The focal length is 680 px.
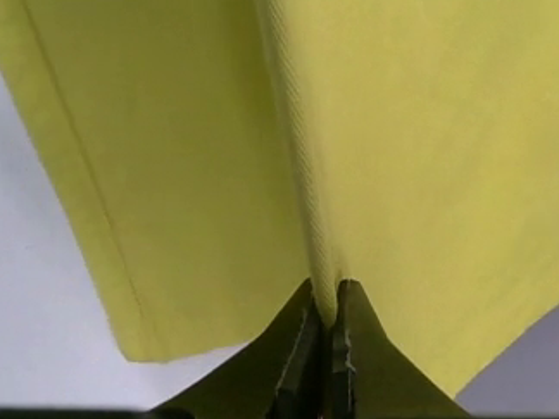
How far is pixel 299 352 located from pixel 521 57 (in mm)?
156

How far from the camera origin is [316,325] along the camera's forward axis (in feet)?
0.367

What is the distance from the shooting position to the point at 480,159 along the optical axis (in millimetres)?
229

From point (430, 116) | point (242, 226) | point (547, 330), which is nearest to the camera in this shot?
point (430, 116)

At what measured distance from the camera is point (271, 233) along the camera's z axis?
24.1 cm

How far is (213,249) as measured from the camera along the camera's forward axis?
0.247 metres

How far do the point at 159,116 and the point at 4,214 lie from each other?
6.4 cm

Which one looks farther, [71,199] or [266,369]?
[71,199]

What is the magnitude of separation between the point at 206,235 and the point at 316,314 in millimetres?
129

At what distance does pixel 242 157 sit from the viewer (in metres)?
0.223

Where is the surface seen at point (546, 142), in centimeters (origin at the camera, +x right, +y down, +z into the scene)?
(9.7, -2.5, 23.6)

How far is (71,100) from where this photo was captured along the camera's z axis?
8.38 inches

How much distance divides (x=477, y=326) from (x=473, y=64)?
0.378 ft

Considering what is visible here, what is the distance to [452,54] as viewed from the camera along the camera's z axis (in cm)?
20.5

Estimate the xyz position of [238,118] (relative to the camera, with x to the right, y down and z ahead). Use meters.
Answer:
(-0.012, -0.028, 0.214)

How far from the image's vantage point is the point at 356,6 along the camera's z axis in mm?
183

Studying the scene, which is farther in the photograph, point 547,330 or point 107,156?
point 547,330

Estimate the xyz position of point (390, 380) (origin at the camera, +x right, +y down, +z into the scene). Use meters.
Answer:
(0.015, 0.022, 0.087)

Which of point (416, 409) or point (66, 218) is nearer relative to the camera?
point (416, 409)

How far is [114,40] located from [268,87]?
0.046 metres

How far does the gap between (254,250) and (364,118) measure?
7.2 cm

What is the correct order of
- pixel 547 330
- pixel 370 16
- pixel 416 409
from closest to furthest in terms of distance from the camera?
pixel 416 409, pixel 370 16, pixel 547 330

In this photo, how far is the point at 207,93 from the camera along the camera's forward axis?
0.689ft
